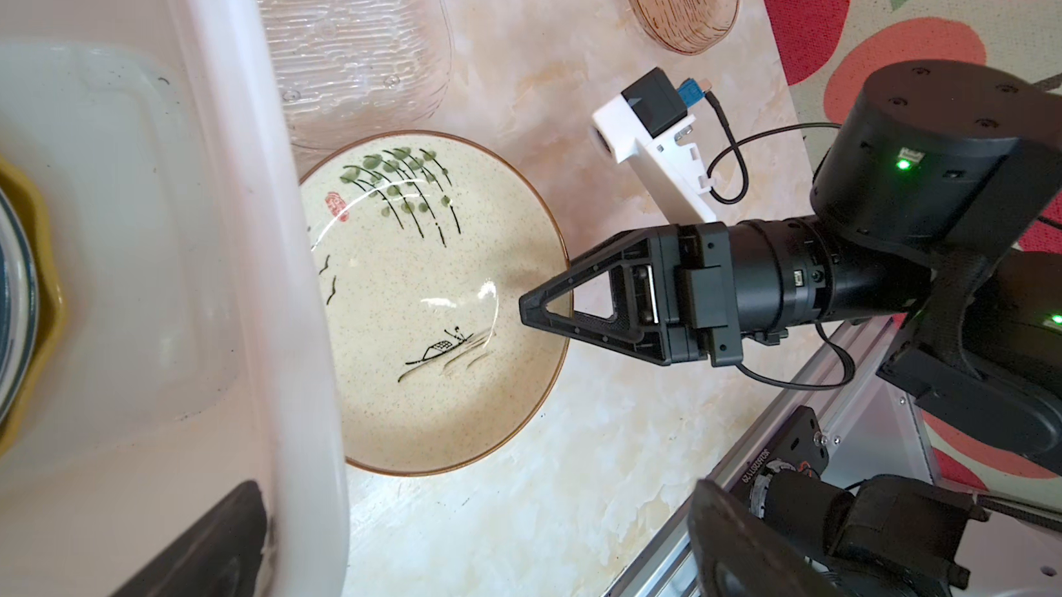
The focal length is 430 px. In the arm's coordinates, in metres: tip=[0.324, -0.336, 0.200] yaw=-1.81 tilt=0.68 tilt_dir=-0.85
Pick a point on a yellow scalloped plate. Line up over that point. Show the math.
Yellow scalloped plate: pixel (52, 277)
Where the gripper would land: (344, 368)
Error right in the picture ≈ -0.126 m
Error up in the picture ≈ 0.049 m
Picture right, in the arm's axes = (cos(yaw), sin(yaw)) = (cos(-1.81), sin(-1.81)) = (-0.237, -0.972)
Picture up, in the arm's axes = (-sin(yaw), cos(yaw)) = (0.972, -0.237)
Move = error right × picture right + error up × picture up = -0.126 × (-0.237, -0.972) + 0.049 × (0.972, -0.237) = (0.077, 0.111) m
New position = tip + move = (0.324, -0.336) + (0.077, 0.111) = (0.401, -0.225) m
Length of the move = √(0.077² + 0.111²) = 0.135 m
Lined up to begin with (within 0.02 m)? 0.135 ≥ 0.02, so no
